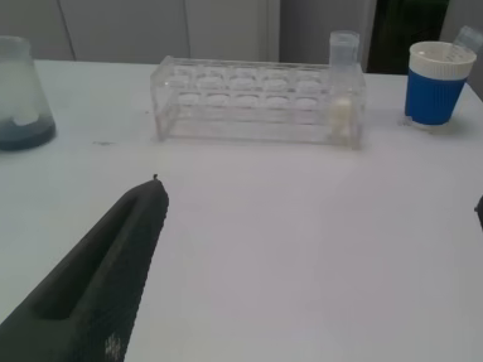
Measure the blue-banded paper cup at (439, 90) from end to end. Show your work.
True size ≈ 9.9 cm
Edge pixels: (436, 123), (444, 43)
Size in the image = sqrt((444 - 436)^2 + (123 - 43)^2) = 80 px
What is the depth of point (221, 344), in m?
0.28
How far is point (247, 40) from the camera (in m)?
1.10
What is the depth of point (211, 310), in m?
0.30
